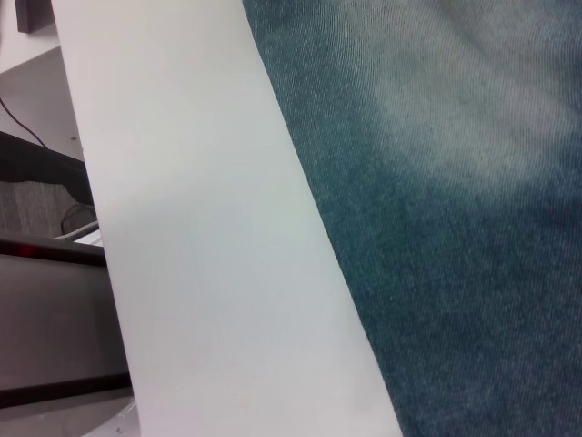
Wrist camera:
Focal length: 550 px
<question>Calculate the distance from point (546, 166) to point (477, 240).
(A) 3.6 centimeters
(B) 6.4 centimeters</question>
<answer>A</answer>
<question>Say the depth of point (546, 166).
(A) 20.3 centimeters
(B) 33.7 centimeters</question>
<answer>A</answer>
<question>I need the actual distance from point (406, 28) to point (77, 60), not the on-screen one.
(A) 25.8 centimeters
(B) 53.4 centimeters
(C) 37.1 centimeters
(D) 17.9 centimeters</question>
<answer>D</answer>
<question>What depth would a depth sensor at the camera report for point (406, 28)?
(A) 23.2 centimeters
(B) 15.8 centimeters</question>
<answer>A</answer>
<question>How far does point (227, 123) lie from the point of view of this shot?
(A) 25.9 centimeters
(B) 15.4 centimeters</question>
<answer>A</answer>
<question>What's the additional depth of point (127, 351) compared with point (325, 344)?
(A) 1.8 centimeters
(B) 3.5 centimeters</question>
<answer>B</answer>
